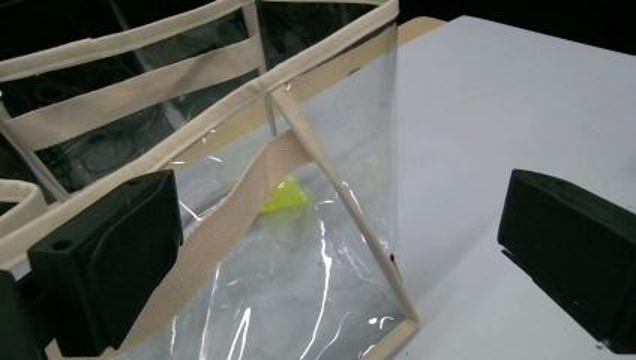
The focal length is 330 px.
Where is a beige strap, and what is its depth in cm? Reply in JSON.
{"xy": [50, 125], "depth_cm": 22.2}
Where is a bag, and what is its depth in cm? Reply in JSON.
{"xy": [233, 93], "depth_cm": 18.1}
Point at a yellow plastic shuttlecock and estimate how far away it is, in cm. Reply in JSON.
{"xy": [288, 197], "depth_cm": 36.0}
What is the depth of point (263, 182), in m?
0.190
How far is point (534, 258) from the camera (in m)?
0.081
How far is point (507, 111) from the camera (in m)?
0.416
